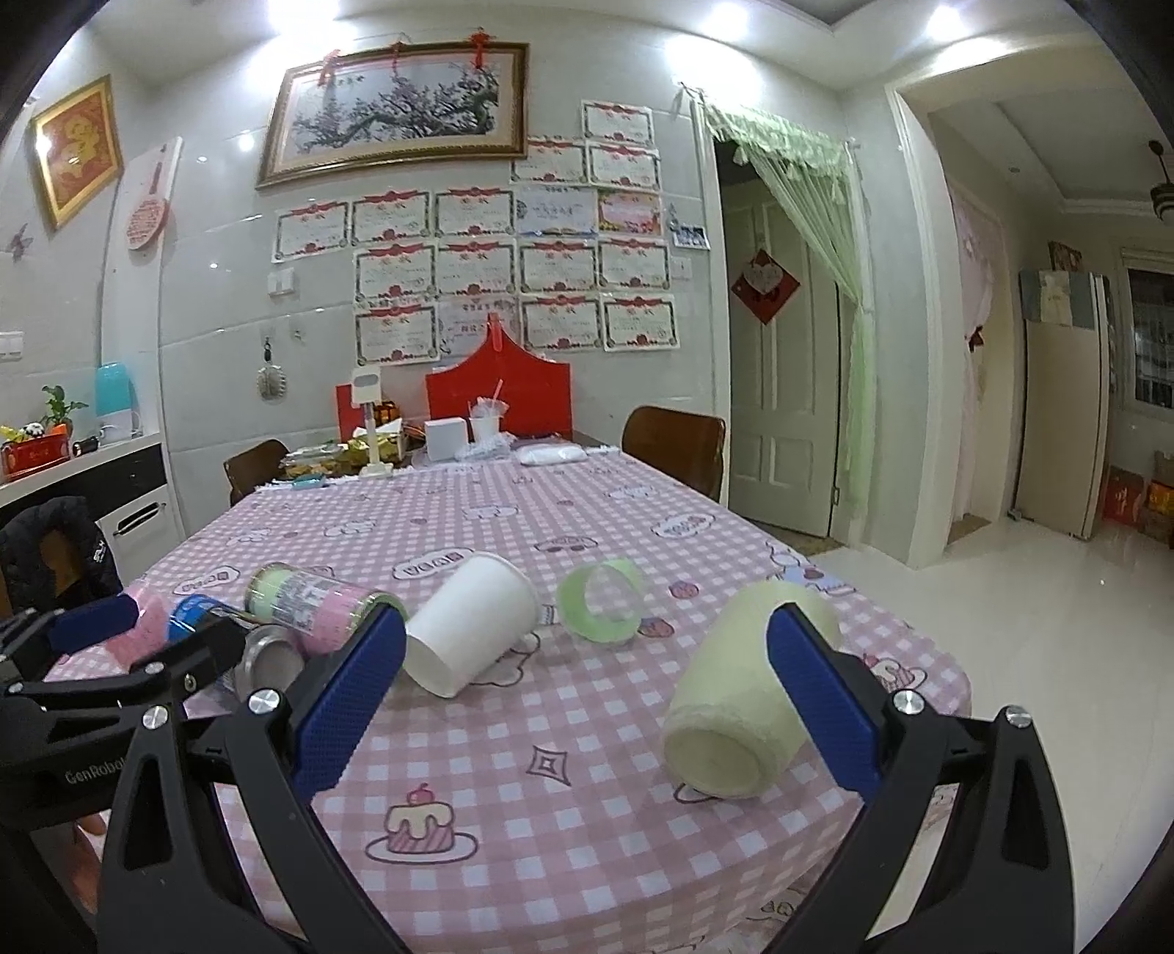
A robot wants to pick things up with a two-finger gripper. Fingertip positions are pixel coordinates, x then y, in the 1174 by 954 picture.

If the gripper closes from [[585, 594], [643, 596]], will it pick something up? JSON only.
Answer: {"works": false, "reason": "blocked"}

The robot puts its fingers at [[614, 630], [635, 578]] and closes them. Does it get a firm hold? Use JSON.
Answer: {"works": true}

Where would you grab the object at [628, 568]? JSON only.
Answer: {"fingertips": [[611, 578], [655, 634]]}

